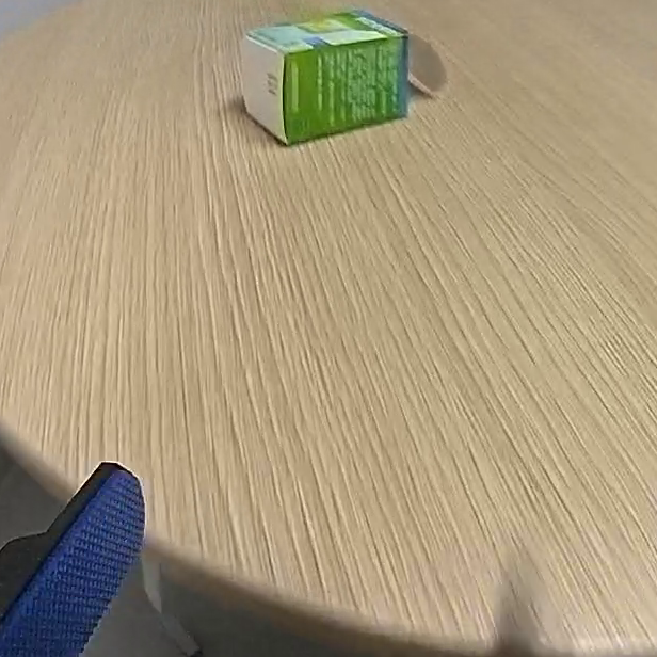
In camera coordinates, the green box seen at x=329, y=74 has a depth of 29.8 centimeters.
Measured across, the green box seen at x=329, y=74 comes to 8.4 centimeters.
